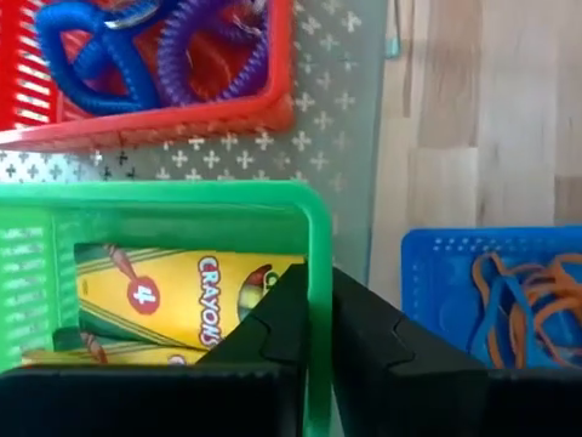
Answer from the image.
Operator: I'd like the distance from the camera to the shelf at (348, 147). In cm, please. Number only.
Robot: 14.9
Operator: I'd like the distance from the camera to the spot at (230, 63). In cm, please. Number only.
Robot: 15.9
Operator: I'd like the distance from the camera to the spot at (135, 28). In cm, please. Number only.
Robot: 14.7
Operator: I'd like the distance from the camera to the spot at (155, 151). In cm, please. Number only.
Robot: 17.5
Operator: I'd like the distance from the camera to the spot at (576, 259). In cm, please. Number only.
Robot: 23.0
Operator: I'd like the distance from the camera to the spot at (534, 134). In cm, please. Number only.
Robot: 25.3
